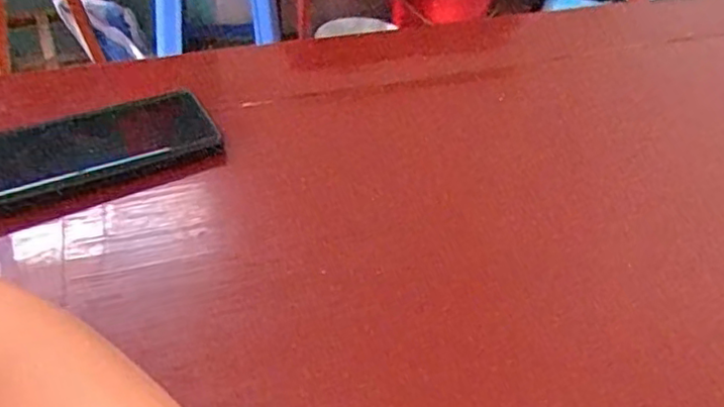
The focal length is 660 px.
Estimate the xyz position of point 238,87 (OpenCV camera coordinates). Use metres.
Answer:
(-0.099, -0.093, 0.532)

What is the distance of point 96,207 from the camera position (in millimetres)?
440

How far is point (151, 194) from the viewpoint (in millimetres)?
452

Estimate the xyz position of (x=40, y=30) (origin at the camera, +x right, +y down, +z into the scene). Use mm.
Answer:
(-954, -514, 1984)

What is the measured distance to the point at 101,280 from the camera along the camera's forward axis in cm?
48.9

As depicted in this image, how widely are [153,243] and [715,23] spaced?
0.575 metres

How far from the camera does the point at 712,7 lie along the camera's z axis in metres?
0.689

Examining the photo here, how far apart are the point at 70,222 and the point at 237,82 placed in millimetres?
172

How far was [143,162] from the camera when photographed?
1.475 ft

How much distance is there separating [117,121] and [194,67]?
0.351ft

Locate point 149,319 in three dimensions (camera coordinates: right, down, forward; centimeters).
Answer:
(-16.7, 9.1, 52.8)

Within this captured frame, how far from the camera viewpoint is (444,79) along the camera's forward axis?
57.4 centimetres

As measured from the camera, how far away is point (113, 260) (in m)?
0.481

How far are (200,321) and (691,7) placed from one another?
571 millimetres

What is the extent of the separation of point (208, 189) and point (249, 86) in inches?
4.09

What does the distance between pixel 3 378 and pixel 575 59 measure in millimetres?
517

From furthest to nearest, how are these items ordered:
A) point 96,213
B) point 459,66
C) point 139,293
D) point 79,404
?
point 459,66 > point 139,293 > point 96,213 > point 79,404

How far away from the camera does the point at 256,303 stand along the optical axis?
1.822 feet

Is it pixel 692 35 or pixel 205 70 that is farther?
pixel 692 35

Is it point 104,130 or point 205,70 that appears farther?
point 205,70

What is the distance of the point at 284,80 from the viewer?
529 mm

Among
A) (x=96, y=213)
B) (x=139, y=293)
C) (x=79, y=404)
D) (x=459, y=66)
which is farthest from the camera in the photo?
(x=459, y=66)

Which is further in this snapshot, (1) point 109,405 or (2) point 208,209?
(2) point 208,209
